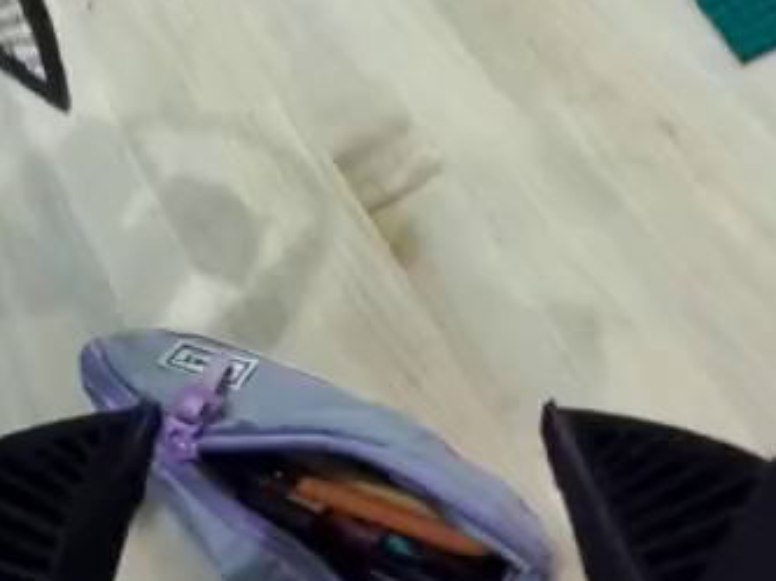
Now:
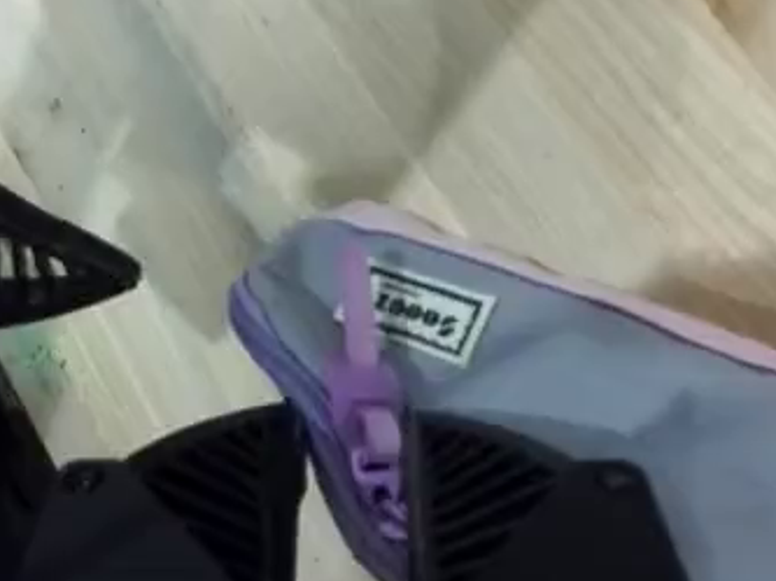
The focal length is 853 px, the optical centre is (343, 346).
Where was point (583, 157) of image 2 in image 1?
[315, 321]
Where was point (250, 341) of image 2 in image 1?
[94, 377]
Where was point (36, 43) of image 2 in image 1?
out of view
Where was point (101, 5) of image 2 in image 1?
[20, 189]
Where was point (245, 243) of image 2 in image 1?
hidden
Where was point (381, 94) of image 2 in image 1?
[200, 270]
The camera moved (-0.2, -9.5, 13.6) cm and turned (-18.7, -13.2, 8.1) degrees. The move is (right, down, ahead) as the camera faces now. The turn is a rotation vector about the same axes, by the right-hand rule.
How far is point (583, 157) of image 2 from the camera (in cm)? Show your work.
In image 1: (315, 321)
Lens distortion: small
With the camera's turn undone = (315, 321) rotated by (18.7, 13.2, -8.1) degrees = (495, 15)
Parallax in y = 15 − 157 = -142 px
Pixels from centre = 15 − 346 = -331 px
Depth = (focal length × move down − pixels from centre × move ahead) / parallax = (853 × (-9.5) − (-331) × 13.6) / (-142) = (-8103.5 − (-4501.6)) / (-142) = -3601.9 / (-142) = 25.4 cm
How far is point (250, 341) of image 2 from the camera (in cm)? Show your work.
In image 1: (94, 377)
Lens distortion: small
With the camera's turn undone = (94, 377) rotated by (18.7, 13.2, -8.1) degrees = (280, 117)
Parallax in y = 117 − 341 = -224 px
Pixels from centre = 117 − 346 = -229 px
Depth = (focal length × move down − pixels from centre × move ahead) / parallax = (853 × (-9.5) − (-229) × 13.6) / (-224) = (-8103.5 − (-3114.4)) / (-224) = -4989.1 / (-224) = 22.3 cm
